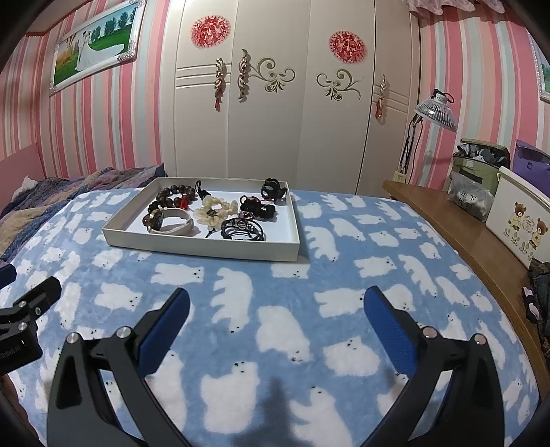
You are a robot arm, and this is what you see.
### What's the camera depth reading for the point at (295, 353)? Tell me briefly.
Close to 0.185 m.

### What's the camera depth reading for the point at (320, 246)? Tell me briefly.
Close to 0.340 m.

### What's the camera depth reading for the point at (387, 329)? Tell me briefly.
Close to 0.078 m.

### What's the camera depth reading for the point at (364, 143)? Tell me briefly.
Close to 1.117 m.

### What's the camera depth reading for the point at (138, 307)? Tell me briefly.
Close to 0.203 m.

